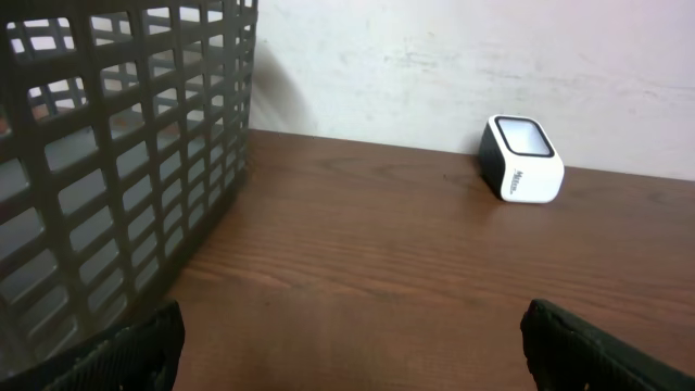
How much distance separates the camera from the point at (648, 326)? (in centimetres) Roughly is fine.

33 cm

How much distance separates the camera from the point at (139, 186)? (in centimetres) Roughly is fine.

21 cm

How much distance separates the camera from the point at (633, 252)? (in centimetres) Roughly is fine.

43 cm

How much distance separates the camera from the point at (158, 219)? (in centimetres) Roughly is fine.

24 cm

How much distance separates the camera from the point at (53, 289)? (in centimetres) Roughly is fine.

18 cm

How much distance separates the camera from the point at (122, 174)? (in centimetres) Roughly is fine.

21 cm

